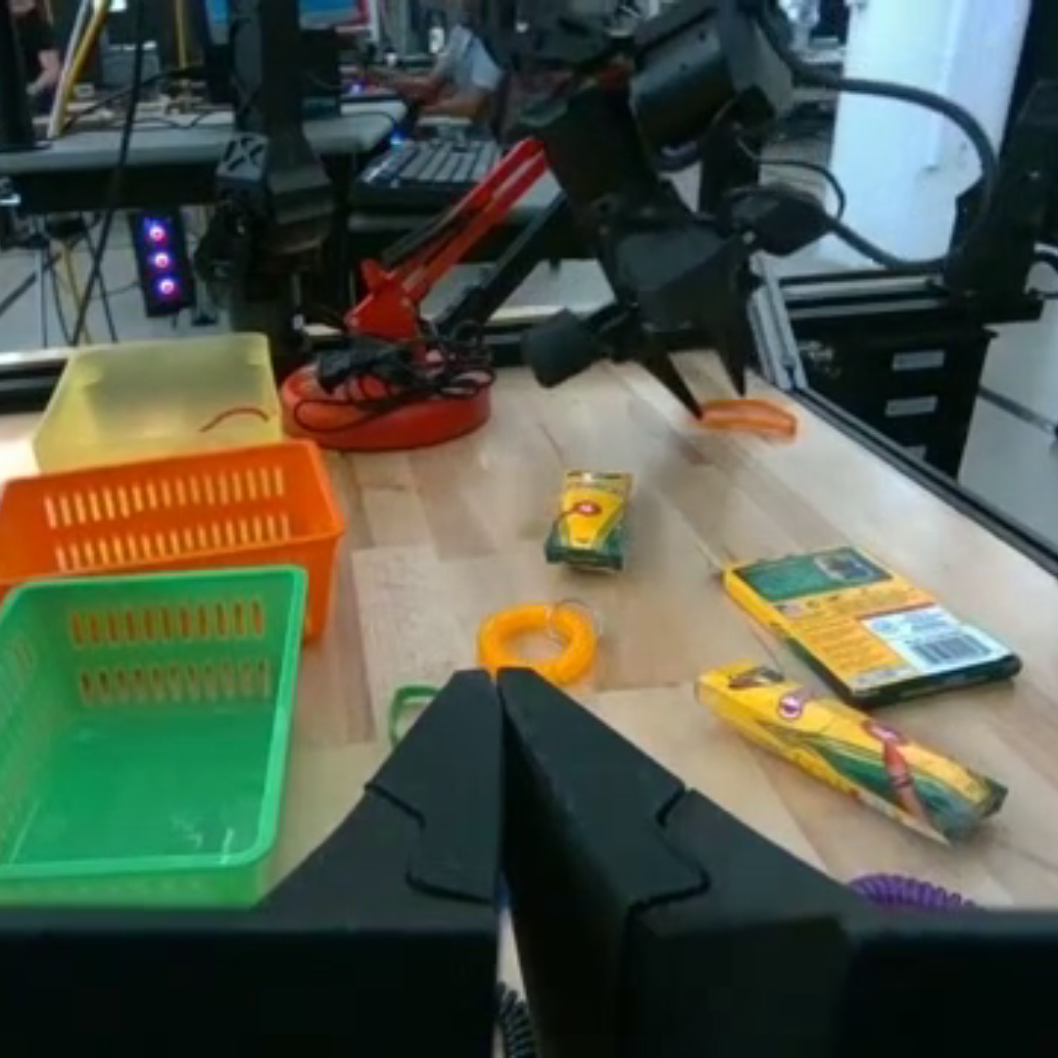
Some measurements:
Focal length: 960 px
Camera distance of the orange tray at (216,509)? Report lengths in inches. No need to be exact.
Depth: 19in.
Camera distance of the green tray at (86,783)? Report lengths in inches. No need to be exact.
Depth: 14in.
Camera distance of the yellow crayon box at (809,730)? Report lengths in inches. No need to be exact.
Depth: 12in.
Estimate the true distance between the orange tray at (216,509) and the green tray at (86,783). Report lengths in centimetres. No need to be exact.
About 17cm apart.
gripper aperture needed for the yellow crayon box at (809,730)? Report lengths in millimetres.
About 25mm across.
